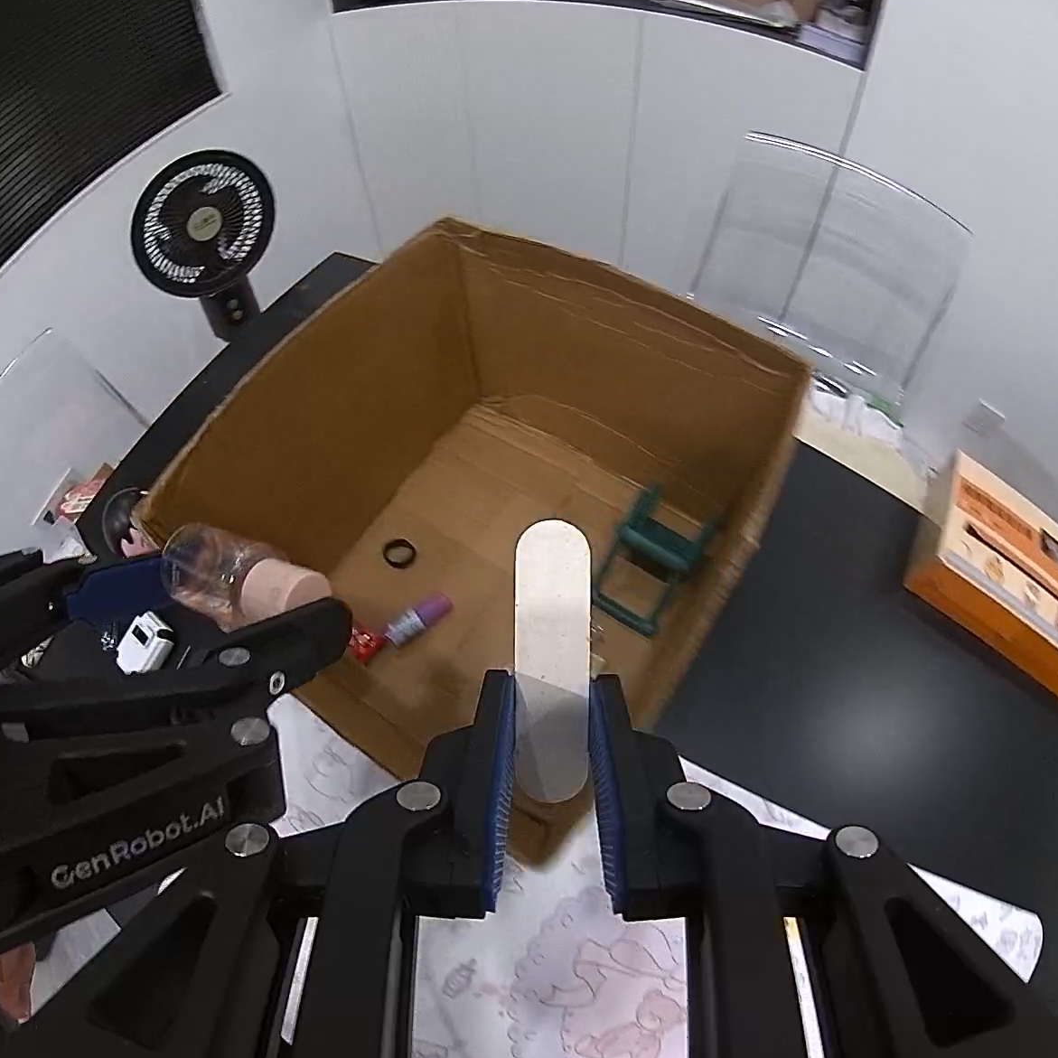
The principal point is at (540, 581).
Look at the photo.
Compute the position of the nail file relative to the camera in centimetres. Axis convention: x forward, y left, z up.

(12.7, -0.1, -1.8)

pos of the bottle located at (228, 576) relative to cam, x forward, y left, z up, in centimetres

(14.2, 9.1, -0.8)

